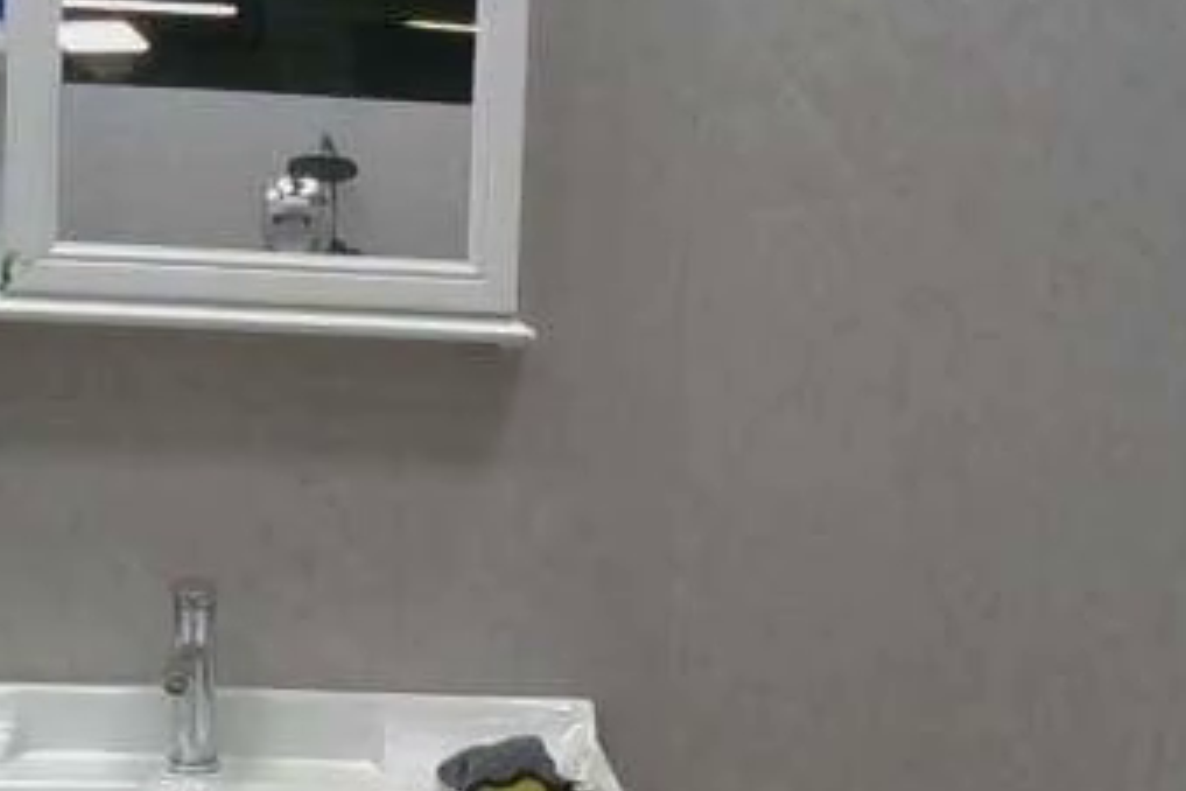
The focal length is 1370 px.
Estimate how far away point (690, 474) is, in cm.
145.0
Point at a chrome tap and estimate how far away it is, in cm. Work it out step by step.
Position in the image: (190, 666)
Opposite edges: (187, 582), (191, 771)
Span in pixels = sqrt((191 - 187)**2 + (771 - 582)**2) = 189 px
Actual span ~ 19.0 cm
Depth = focal length * actual span / span in pixels = 1370 * 19.0 / 189 = 137.7 cm
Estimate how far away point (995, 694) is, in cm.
149.8
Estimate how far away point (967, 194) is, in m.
1.445
